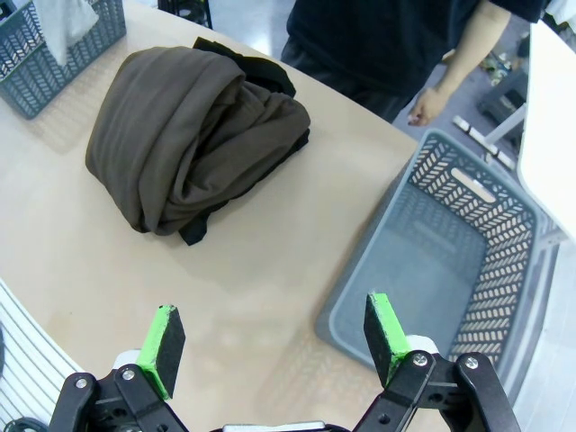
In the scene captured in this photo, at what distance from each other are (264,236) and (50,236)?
32.4cm

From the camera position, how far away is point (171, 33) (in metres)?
0.559

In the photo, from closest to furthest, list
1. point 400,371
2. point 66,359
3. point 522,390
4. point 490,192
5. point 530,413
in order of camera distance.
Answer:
1. point 400,371
2. point 66,359
3. point 490,192
4. point 530,413
5. point 522,390

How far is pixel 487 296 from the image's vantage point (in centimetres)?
41.1

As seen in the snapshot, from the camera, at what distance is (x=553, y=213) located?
56.6cm

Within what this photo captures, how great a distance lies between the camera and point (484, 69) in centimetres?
204.1

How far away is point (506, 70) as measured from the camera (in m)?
2.049

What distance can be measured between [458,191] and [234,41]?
0.491m

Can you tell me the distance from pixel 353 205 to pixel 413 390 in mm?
413

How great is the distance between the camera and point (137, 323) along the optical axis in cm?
38.3

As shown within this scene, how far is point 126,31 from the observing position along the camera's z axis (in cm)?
54.4

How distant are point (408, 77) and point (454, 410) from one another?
0.689 metres

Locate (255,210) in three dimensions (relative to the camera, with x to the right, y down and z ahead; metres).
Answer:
(-0.046, -0.020, 0.458)

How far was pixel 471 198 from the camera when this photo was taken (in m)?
0.450

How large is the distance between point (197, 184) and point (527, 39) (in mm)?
3180

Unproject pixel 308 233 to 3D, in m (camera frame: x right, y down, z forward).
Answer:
(0.028, 0.012, 0.457)

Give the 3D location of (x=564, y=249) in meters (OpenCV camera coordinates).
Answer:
(1.728, 0.157, 1.519)

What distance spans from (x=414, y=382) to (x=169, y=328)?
0.089m

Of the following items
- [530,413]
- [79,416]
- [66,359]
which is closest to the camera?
[79,416]

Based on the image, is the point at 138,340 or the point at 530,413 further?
the point at 530,413

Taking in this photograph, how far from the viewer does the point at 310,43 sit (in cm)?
65.6

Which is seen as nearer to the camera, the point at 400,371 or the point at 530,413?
the point at 400,371

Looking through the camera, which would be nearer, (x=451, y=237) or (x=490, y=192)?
(x=490, y=192)
